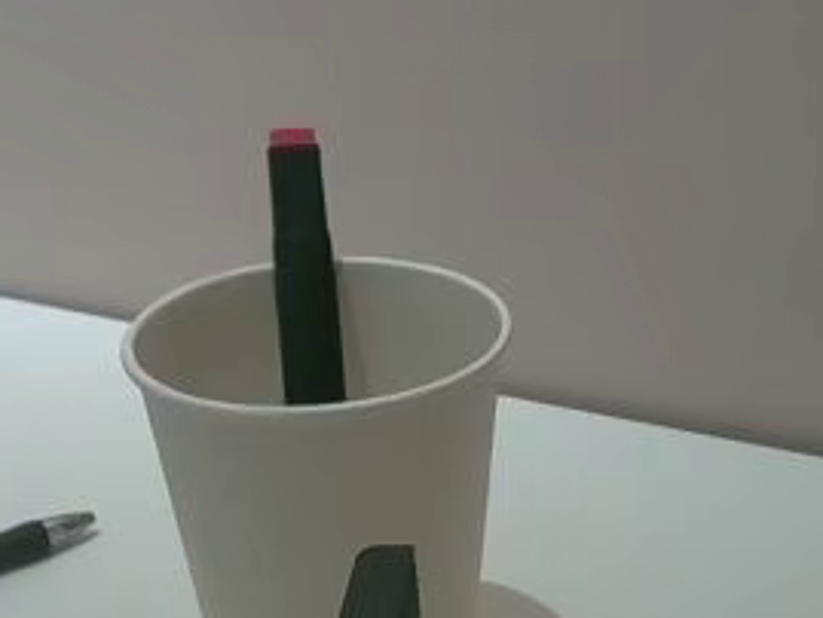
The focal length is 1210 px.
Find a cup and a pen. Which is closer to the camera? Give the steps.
Cup: at (286, 491), depth ≈ 24.9 cm
Pen: at (304, 261), depth ≈ 30.2 cm
Comparison: 24.9 < 30.2
Closer to the camera: cup
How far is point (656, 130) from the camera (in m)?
0.438
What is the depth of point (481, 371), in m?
0.260
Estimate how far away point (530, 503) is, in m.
0.424
